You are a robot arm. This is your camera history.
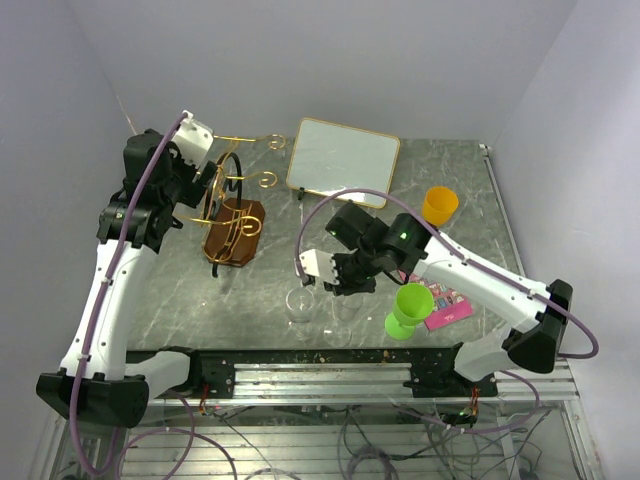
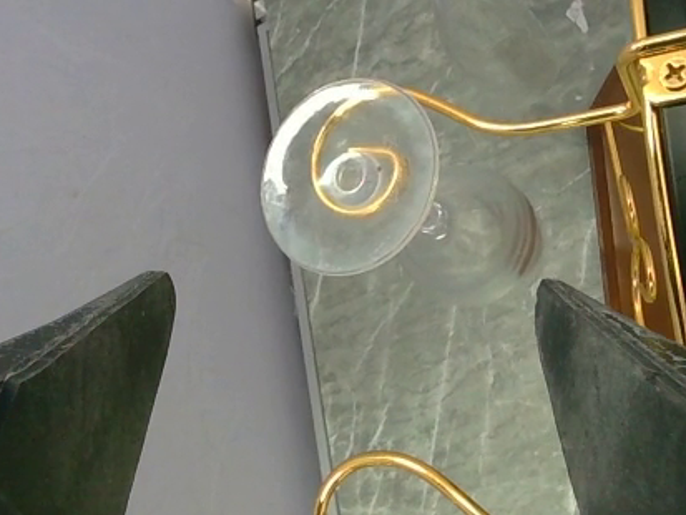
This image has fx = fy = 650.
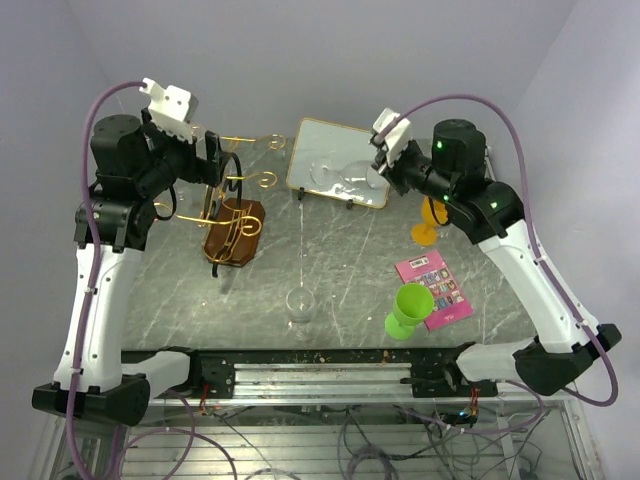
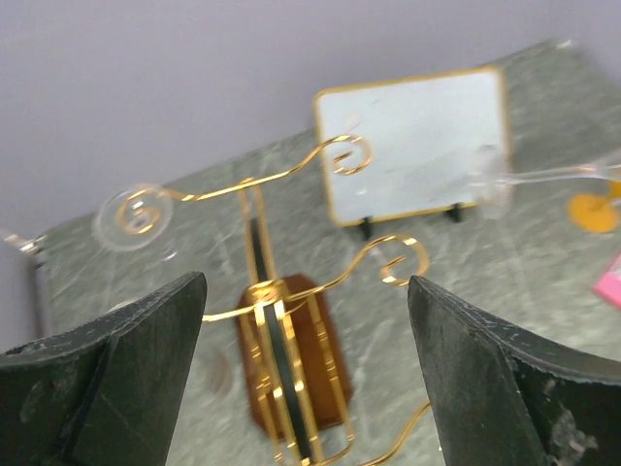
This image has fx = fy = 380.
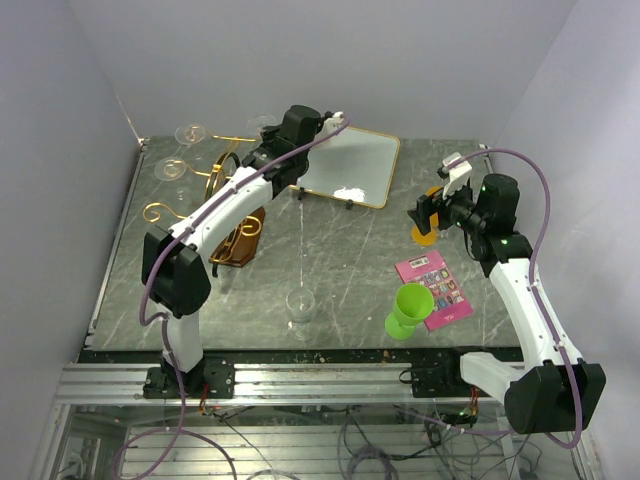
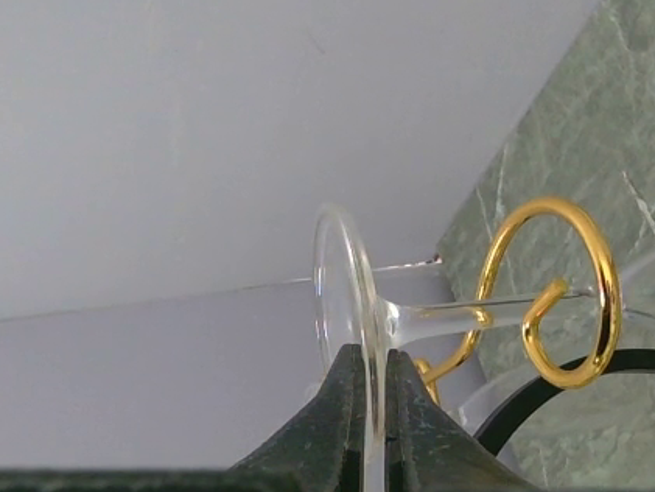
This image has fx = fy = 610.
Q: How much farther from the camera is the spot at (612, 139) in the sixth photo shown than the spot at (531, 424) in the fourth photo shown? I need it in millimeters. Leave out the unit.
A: 382
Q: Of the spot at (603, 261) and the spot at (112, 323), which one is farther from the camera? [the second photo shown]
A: spot at (603, 261)
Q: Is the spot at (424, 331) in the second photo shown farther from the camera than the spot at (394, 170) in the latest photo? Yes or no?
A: no
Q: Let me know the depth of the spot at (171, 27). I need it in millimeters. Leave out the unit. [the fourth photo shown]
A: 482
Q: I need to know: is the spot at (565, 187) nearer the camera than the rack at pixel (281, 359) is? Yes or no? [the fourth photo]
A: no
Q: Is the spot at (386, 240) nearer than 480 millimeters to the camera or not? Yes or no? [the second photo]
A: yes
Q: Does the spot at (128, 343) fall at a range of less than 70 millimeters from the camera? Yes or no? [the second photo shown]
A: no
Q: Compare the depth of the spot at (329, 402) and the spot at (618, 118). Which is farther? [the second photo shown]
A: spot at (329, 402)
